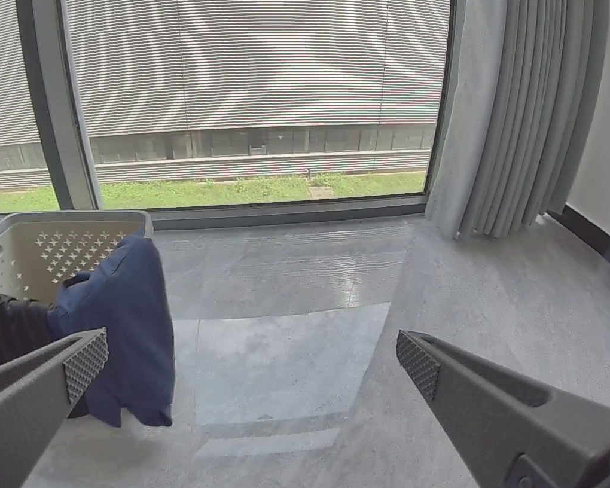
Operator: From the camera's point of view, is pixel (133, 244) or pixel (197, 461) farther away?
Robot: pixel (197, 461)
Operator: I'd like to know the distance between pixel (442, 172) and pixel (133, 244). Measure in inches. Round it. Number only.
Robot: 42
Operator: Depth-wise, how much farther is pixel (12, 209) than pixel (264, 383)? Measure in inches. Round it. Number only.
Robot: 11
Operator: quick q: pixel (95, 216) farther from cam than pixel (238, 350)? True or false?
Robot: False.
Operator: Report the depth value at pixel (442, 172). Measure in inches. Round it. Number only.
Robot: 44
